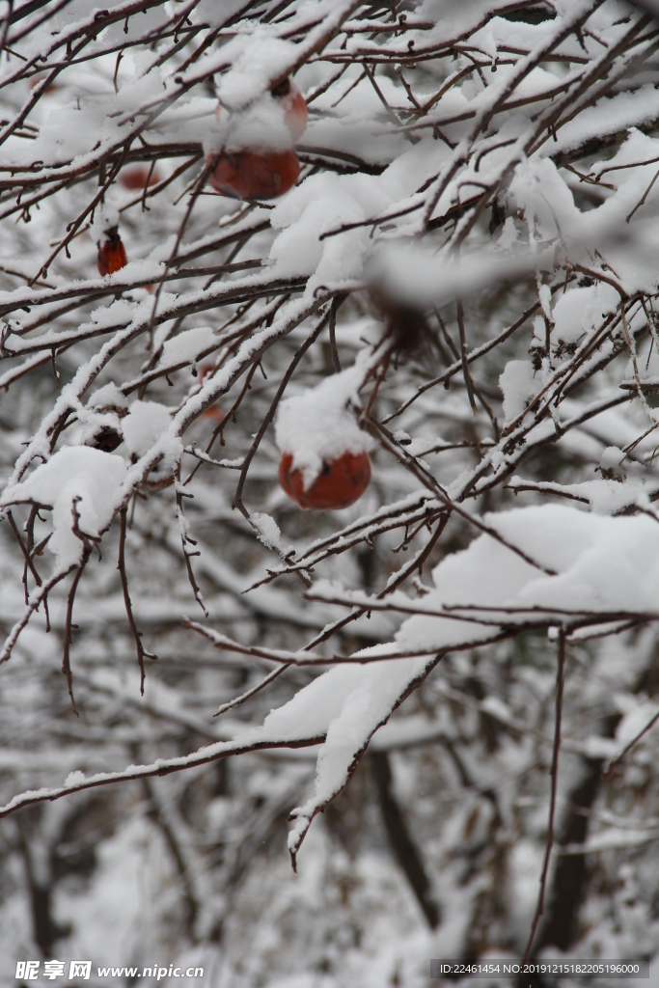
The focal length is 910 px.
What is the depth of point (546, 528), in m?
0.539
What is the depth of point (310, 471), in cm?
52.7
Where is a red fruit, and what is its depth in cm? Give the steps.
Pixel: (328, 481)
Endpoints: (283, 487), (370, 477)
Size in the image = √((370 − 283)² + (487 − 477)²) = 88 px
True size ≈ 5.3 cm
Distance from the camera = focal length × true size / size in the image = 910 × 5.3 / 88 = 54.8 cm
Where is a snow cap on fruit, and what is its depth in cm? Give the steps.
Pixel: (322, 424)
Endpoints: (292, 468), (360, 367)
Size in the image = √((360 − 292)² + (468 − 367)²) = 122 px
True size ≈ 7.0 cm
Distance from the camera = focal length × true size / size in the image = 910 × 7.0 / 122 = 52.2 cm
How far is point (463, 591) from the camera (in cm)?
52.6
